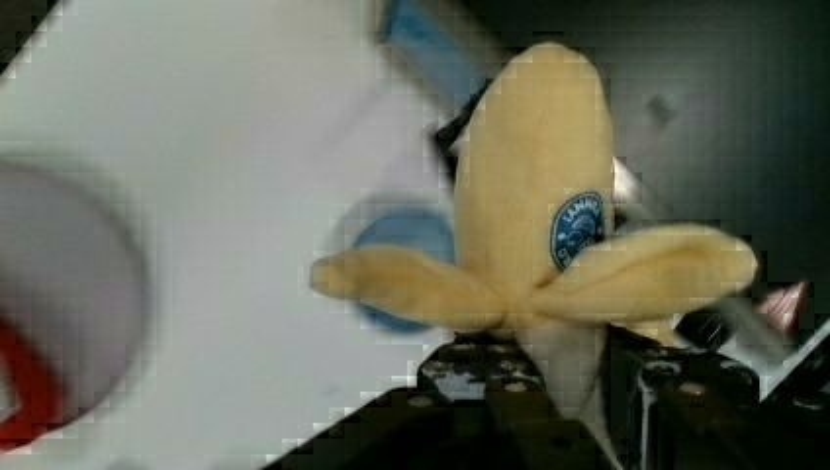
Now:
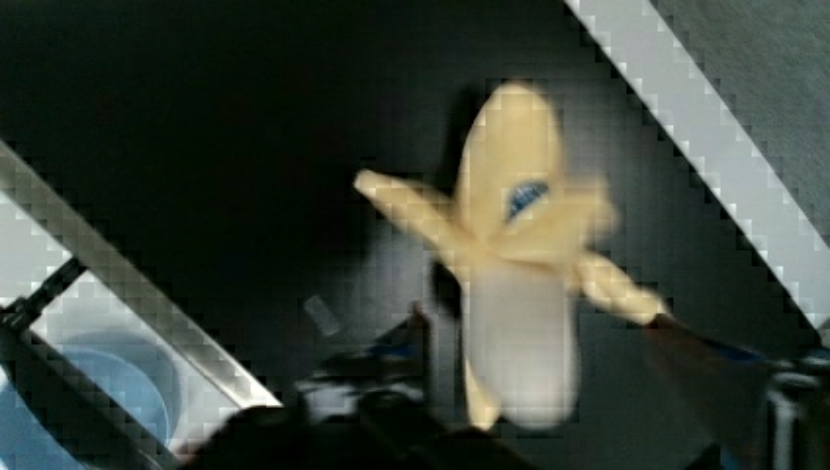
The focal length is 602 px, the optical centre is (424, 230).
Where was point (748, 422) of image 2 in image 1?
on the gripper
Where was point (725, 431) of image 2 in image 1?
on the gripper
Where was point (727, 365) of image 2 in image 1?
on the gripper
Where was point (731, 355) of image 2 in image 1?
on the gripper
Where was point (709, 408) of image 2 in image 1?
on the gripper
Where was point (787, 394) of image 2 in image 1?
on the gripper
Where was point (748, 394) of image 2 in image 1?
on the gripper
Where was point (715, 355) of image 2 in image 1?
on the gripper
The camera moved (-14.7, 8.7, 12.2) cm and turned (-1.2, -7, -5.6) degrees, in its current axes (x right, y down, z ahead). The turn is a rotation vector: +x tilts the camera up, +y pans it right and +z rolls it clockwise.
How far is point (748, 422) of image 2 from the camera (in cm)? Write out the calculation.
In image 1: it moves with the camera, so can't triangulate
Estimated depth: about 12.3 cm
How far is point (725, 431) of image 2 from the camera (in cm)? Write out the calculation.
In image 1: it moves with the camera, so can't triangulate
Estimated depth: about 13.3 cm
